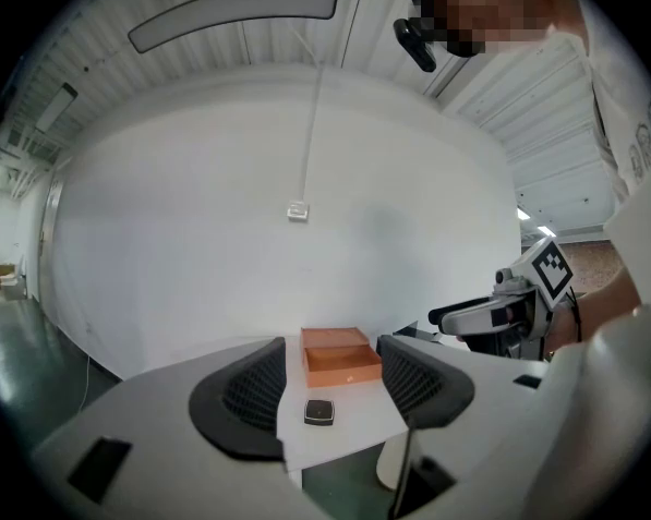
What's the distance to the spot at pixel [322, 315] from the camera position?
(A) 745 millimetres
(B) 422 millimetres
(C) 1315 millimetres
(A) 745 millimetres
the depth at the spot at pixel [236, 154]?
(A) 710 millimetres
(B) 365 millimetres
(A) 710 millimetres
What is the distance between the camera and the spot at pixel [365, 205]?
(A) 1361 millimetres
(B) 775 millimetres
(B) 775 millimetres
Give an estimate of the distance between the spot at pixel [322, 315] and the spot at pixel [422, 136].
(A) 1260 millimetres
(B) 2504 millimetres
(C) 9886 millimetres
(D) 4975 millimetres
(A) 1260 millimetres
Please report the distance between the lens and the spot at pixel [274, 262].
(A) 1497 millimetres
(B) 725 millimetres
(B) 725 millimetres
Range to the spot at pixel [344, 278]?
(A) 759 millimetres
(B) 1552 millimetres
(A) 759 millimetres
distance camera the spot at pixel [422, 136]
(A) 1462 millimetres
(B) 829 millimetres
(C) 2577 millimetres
(B) 829 millimetres
